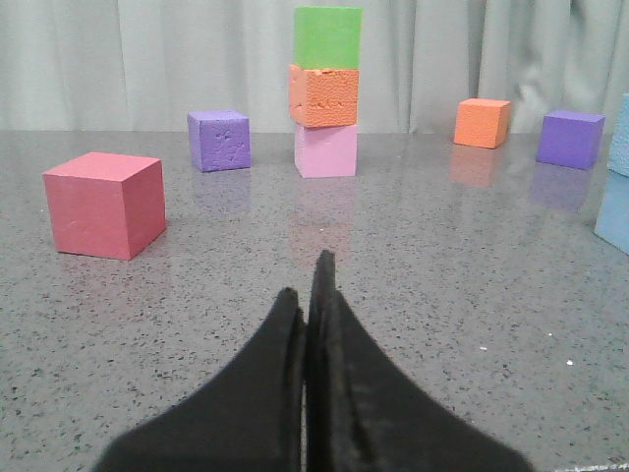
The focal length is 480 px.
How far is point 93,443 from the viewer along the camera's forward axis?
20.1 centimetres

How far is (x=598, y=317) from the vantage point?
11.72 inches

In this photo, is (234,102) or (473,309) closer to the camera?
(473,309)

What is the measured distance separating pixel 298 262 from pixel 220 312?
0.267 ft

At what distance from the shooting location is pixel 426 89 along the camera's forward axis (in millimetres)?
762

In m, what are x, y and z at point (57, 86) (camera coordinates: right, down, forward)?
(-0.382, -0.190, 0.721)

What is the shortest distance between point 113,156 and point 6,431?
0.742ft

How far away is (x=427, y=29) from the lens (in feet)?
2.38

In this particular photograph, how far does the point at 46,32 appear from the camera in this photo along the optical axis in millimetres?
693

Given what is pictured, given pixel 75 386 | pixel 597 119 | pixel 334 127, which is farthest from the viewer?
pixel 597 119

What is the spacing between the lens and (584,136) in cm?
59.5

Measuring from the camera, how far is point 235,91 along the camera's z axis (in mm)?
747

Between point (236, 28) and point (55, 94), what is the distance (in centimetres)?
28.8

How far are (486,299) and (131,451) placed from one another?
0.962 ft

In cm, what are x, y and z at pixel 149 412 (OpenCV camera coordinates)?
(-7.4, 8.9, 21.8)

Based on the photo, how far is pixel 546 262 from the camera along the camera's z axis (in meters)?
0.37

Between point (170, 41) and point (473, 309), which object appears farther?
point (170, 41)

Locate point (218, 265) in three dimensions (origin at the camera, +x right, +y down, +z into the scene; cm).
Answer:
(-7.0, 3.7, 34.9)

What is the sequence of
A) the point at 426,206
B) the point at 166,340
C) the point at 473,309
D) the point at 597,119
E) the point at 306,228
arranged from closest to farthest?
the point at 166,340 < the point at 473,309 < the point at 306,228 < the point at 426,206 < the point at 597,119

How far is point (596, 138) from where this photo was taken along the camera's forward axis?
599 mm

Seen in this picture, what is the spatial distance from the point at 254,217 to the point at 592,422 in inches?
11.61

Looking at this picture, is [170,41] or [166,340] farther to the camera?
[170,41]

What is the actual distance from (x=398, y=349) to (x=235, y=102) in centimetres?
57.5
